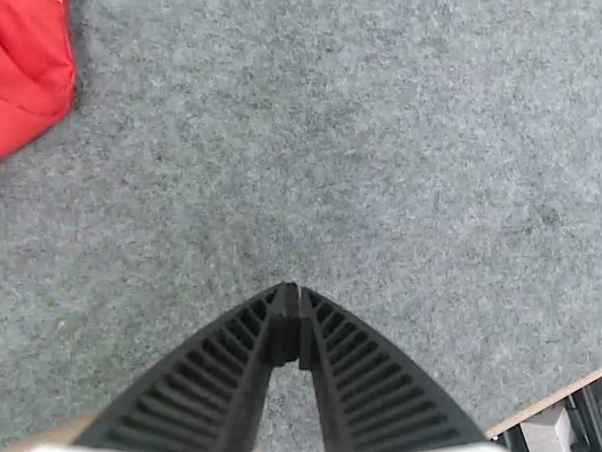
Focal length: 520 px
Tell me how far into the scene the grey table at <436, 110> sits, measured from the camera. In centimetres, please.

30.2

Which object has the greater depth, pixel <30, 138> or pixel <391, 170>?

pixel <391, 170>

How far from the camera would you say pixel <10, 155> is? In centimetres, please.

24.0

